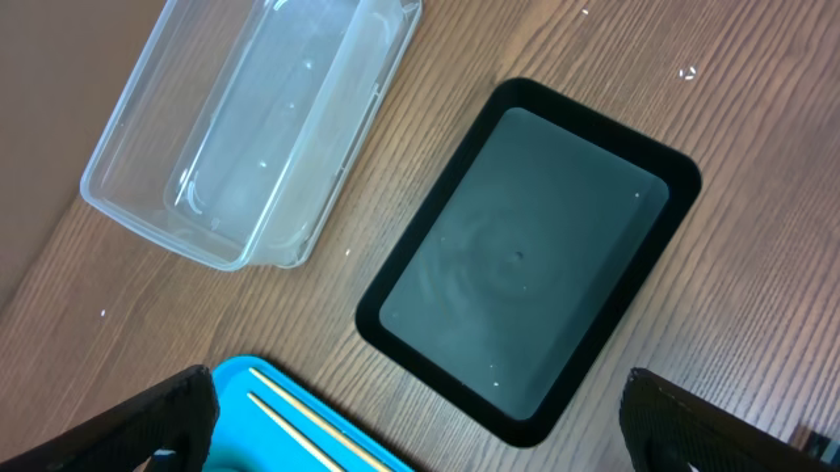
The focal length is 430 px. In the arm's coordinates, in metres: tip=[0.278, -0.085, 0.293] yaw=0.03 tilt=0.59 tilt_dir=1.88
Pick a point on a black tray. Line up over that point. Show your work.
Black tray: pixel (500, 294)
Spot straight below the gripper: (477, 317)
Error right in the picture ≈ 0.021 m
Error up in the picture ≈ 0.020 m
Picture right, in the arm's axes = (cos(yaw), sin(yaw)) = (cos(0.03), sin(0.03)) = (1.000, 0.030)
Picture up, in the arm's axes = (-sin(yaw), cos(yaw)) = (-0.030, 1.000)
Move = error right × picture right + error up × picture up = 0.021 × (1.000, 0.030) + 0.020 × (-0.030, 1.000) = (0.020, 0.021) m
New position = tip + move = (0.278, -0.085) + (0.020, 0.021) = (0.298, -0.064) m
Distance to move = √(0.020² + 0.021²) = 0.029 m
Already lined up (within 0.02 m)? 0.029 ≥ 0.02, so no
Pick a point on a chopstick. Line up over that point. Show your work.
Chopstick: pixel (267, 380)
Spot straight below the gripper: (477, 317)
Error right in the picture ≈ -0.205 m
Error up in the picture ≈ -0.065 m
Picture right, in the arm's axes = (cos(yaw), sin(yaw)) = (cos(0.03), sin(0.03)) = (1.000, 0.030)
Picture up, in the arm's axes = (-sin(yaw), cos(yaw)) = (-0.030, 1.000)
Move = error right × picture right + error up × picture up = -0.205 × (1.000, 0.030) + (-0.065) × (-0.030, 1.000) = (-0.203, -0.071) m
New position = tip + move = (0.278, -0.085) + (-0.203, -0.071) = (0.075, -0.156) m
Distance to move = √((-0.203)² + (-0.071)²) = 0.215 m
Already lined up (within 0.02 m)? 0.215 ≥ 0.02, so no
